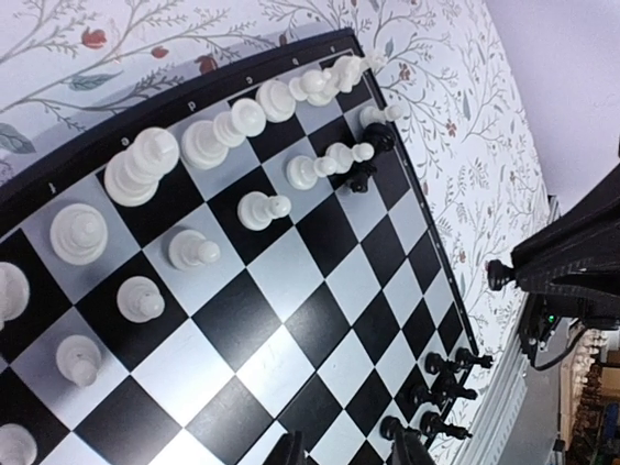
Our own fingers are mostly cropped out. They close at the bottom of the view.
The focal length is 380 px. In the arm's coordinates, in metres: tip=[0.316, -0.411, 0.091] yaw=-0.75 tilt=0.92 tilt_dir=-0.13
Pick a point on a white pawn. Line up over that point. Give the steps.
White pawn: pixel (191, 250)
Where the gripper would land: (226, 389)
Error right in the picture: about -0.020 m
Error up in the picture: about 0.055 m
Picture right, in the arm's axes = (cos(yaw), sin(yaw)) = (cos(-0.75), sin(-0.75)) = (0.732, -0.682)
Picture up, in the arm's axes = (-sin(yaw), cos(yaw)) = (0.682, 0.732)
Move = error right * picture right + error up * picture up = -0.020 * (0.732, -0.682) + 0.055 * (0.682, 0.732) = (0.023, 0.054) m
Goal = tip + move = (0.316, -0.411) + (0.023, 0.054) = (0.339, -0.357) m
Length of the move = sqrt(0.023^2 + 0.054^2) = 0.059 m
Already lined up (within 0.02 m)? 0.059 >= 0.02, so no
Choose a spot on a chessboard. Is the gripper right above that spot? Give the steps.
Chessboard: pixel (306, 332)
Where the gripper would land: (226, 389)
Error right in the picture: about 0.043 m
Error up in the picture: about 0.020 m
Picture right, in the arm's axes = (cos(yaw), sin(yaw)) = (cos(-0.75), sin(-0.75)) = (0.732, -0.682)
Picture up, in the arm's axes = (-sin(yaw), cos(yaw)) = (0.682, 0.732)
Move = error right * picture right + error up * picture up = 0.043 * (0.732, -0.682) + 0.020 * (0.682, 0.732) = (0.045, -0.015) m
Goal = tip + move = (0.316, -0.411) + (0.045, -0.015) = (0.361, -0.426) m
Length of the move = sqrt(0.045^2 + (-0.015)^2) = 0.047 m
Lined up (within 0.02 m)? 0.047 >= 0.02, so no
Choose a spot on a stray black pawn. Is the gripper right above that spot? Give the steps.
Stray black pawn: pixel (431, 422)
Where the gripper would land: (226, 389)
Error right in the picture: about 0.152 m
Error up in the picture: about -0.061 m
Picture right, in the arm's axes = (cos(yaw), sin(yaw)) = (cos(-0.75), sin(-0.75)) = (0.732, -0.682)
Picture up, in the arm's axes = (-sin(yaw), cos(yaw)) = (0.682, 0.732)
Move = error right * picture right + error up * picture up = 0.152 * (0.732, -0.682) + (-0.061) * (0.682, 0.732) = (0.070, -0.148) m
Goal = tip + move = (0.316, -0.411) + (0.070, -0.148) = (0.386, -0.559) m
Length of the move = sqrt(0.070^2 + (-0.148)^2) = 0.164 m
Lined up (within 0.02 m)? 0.164 >= 0.02, so no
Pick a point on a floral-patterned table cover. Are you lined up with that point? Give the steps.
Floral-patterned table cover: pixel (79, 59)
Where the gripper would land: (226, 389)
Error right in the picture: about -0.066 m
Error up in the picture: about 0.131 m
Picture right, in the arm's axes = (cos(yaw), sin(yaw)) = (cos(-0.75), sin(-0.75)) = (0.732, -0.682)
Picture up, in the arm's axes = (-sin(yaw), cos(yaw)) = (0.682, 0.732)
Move = error right * picture right + error up * picture up = -0.066 * (0.732, -0.682) + 0.131 * (0.682, 0.732) = (0.041, 0.141) m
Goal = tip + move = (0.316, -0.411) + (0.041, 0.141) = (0.357, -0.270) m
Length of the move = sqrt(0.041^2 + 0.141^2) = 0.147 m
Lined up (within 0.02 m)? 0.147 >= 0.02, so no
